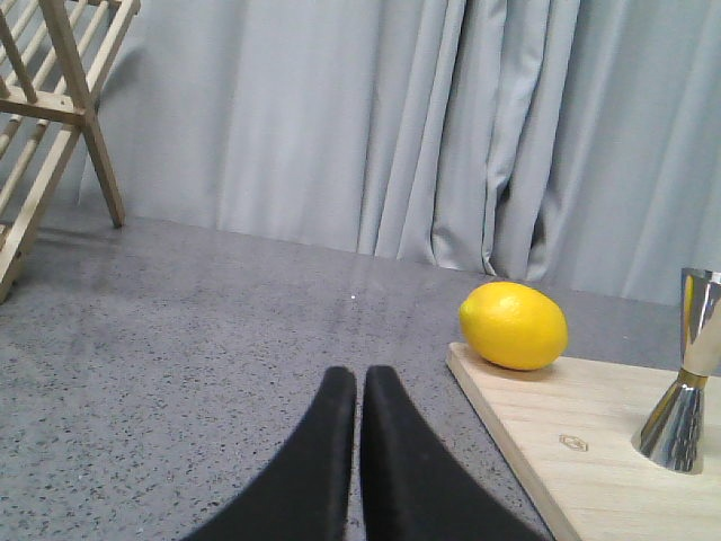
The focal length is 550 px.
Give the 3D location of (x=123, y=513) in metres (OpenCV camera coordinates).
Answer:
(-0.103, 0.114, 0.242)

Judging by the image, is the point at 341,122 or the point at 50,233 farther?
the point at 341,122

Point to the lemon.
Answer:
(514, 326)

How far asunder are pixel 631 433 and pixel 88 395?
34.0cm

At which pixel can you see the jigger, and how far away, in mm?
(684, 389), 336 mm

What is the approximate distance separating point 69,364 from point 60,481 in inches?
4.49

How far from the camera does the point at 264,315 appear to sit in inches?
19.41

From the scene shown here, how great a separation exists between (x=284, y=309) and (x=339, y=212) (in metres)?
0.278

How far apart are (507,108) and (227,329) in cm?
48.0

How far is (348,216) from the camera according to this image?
771mm

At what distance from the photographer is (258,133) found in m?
0.751

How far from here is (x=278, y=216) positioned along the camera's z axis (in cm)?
76.9

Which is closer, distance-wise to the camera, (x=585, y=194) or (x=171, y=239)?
(x=171, y=239)

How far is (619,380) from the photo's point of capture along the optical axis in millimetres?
457

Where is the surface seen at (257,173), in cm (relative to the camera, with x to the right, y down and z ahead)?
(-14.2, -10.2, 75.9)

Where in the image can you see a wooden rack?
(50, 125)

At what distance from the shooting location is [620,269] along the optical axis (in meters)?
0.835

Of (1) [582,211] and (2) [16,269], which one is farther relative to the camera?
(1) [582,211]

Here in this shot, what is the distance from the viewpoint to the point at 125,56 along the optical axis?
0.692m

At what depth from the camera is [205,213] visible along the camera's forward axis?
0.760m
